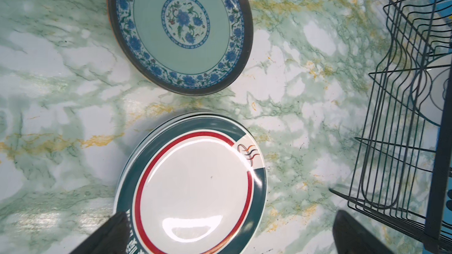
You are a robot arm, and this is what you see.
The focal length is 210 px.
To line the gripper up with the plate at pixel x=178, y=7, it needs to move 5.1 centimetres to the left.
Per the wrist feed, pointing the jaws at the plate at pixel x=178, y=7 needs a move up.
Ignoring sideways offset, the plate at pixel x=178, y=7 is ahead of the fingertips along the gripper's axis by 17.7 centimetres.
